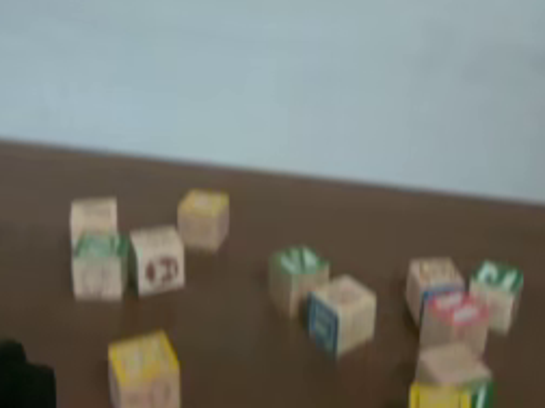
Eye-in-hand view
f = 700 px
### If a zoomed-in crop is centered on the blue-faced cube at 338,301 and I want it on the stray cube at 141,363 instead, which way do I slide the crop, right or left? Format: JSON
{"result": "left"}

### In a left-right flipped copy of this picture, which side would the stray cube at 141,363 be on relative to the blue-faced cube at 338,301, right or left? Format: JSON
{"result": "right"}

